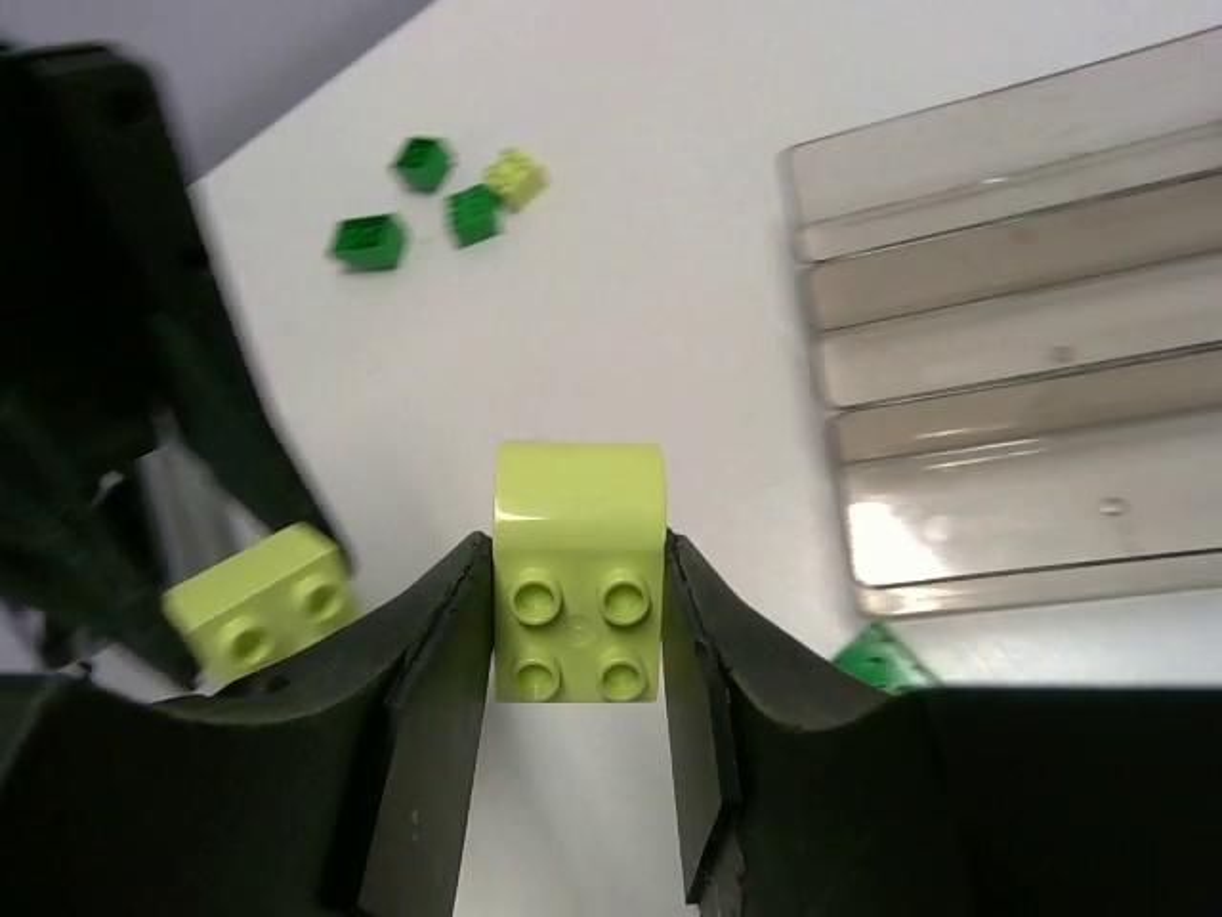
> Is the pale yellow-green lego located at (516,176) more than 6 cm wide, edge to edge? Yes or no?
no
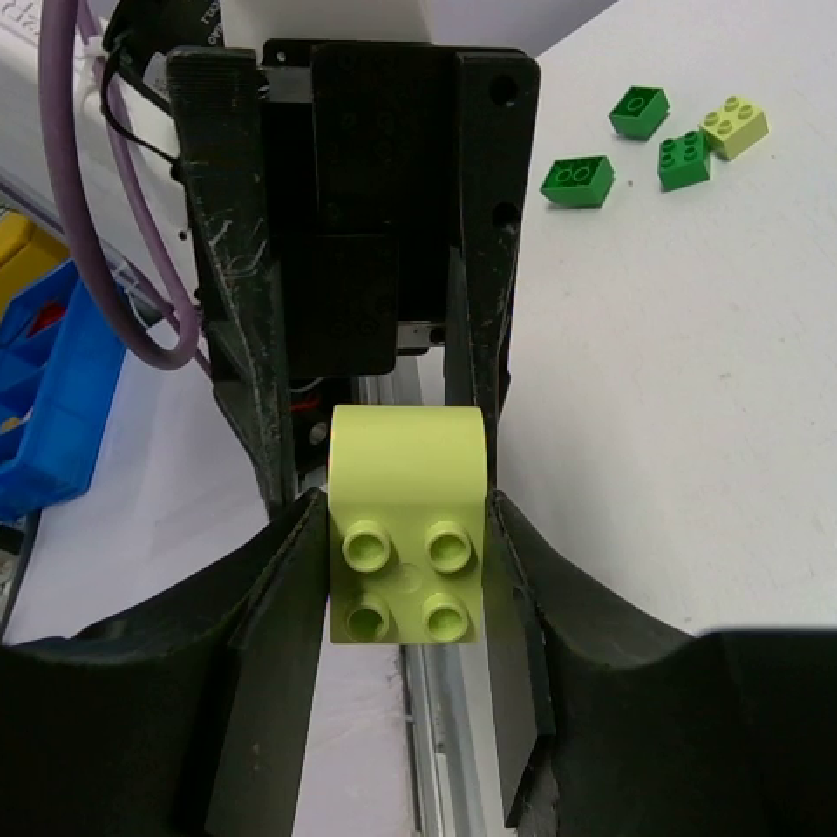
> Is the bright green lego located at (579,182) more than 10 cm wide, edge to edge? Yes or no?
no
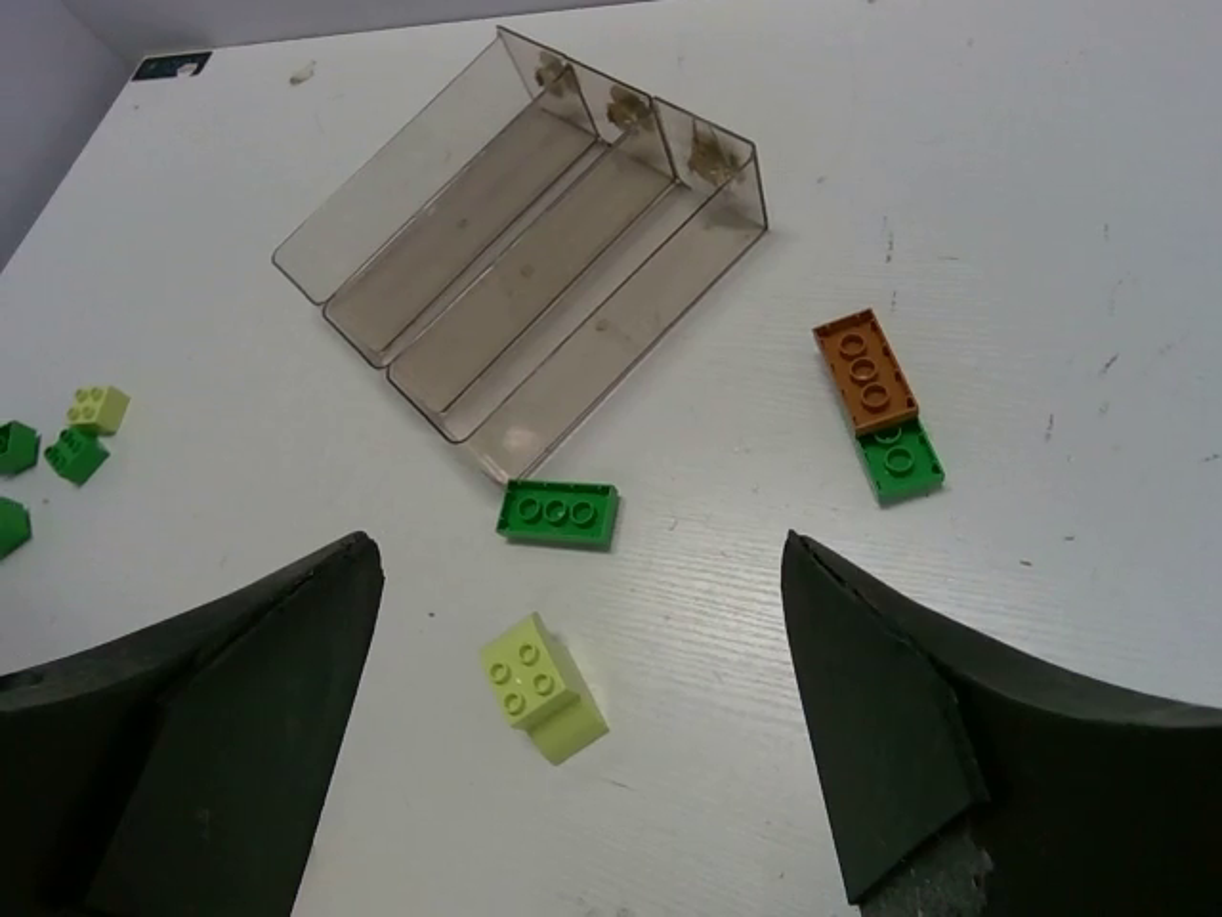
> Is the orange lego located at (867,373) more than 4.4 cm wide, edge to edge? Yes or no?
no
